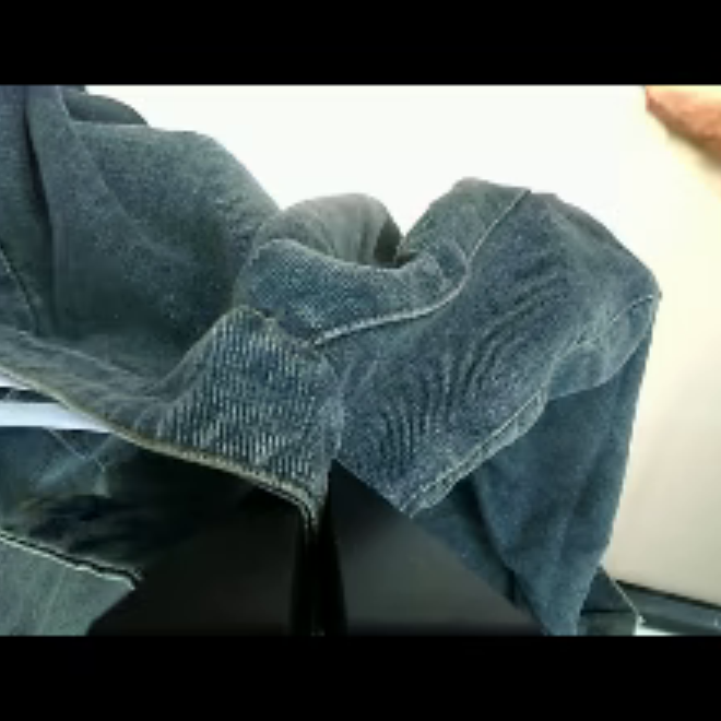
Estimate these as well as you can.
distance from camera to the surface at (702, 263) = 395 millimeters
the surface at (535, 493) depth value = 428 millimeters
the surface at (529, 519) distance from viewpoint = 430 millimeters
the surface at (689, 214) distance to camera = 391 millimeters
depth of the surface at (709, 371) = 405 millimeters
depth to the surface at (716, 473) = 418 millimeters
